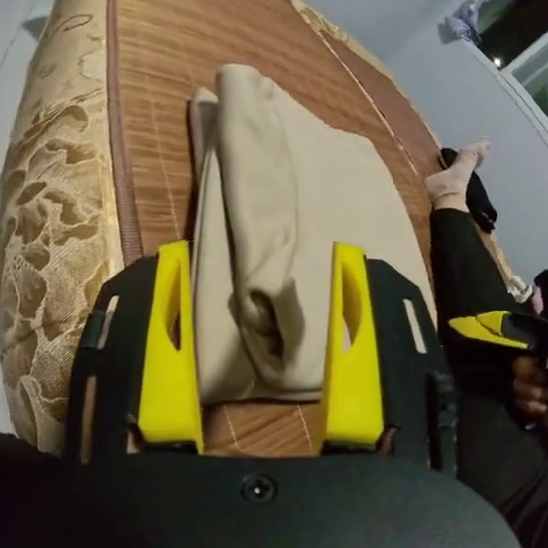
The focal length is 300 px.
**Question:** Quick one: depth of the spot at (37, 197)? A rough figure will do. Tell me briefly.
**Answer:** Looks like 9 inches.

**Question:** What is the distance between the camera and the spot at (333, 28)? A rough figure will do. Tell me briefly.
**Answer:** Roughly 54 inches.

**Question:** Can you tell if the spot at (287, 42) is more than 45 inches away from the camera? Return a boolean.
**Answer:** false

